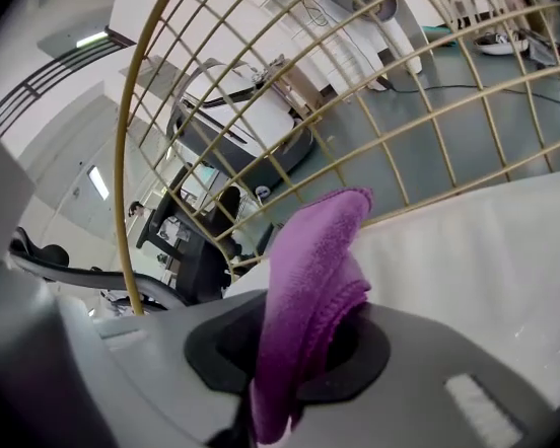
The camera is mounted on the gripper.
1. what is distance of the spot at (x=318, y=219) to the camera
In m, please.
0.076
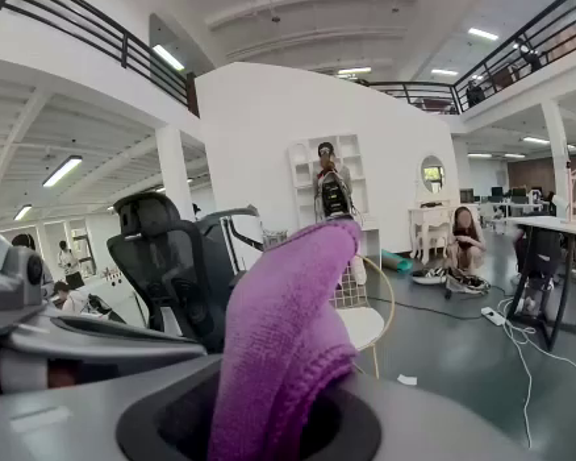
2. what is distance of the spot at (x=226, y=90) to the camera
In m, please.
2.939
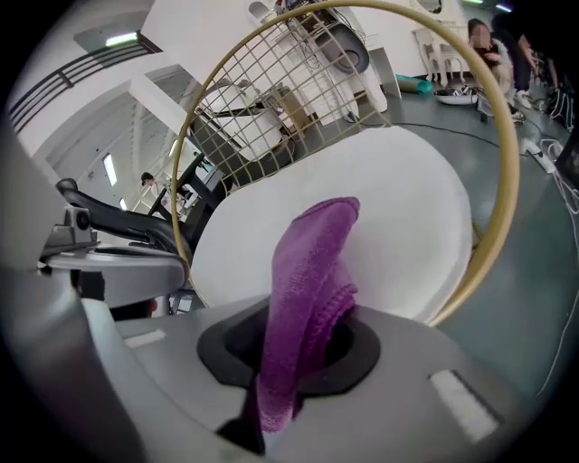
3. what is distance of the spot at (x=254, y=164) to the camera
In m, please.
1.228
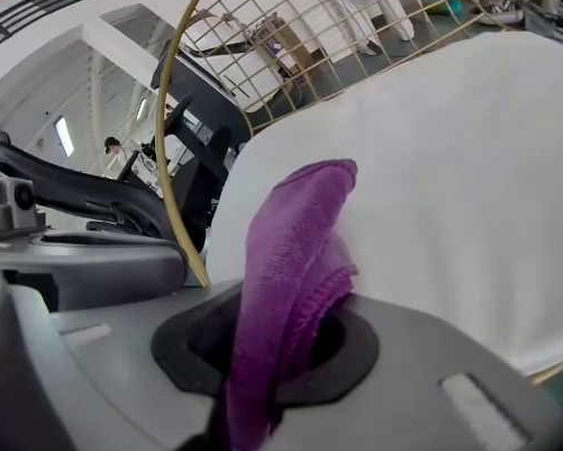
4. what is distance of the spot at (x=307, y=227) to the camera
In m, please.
0.071
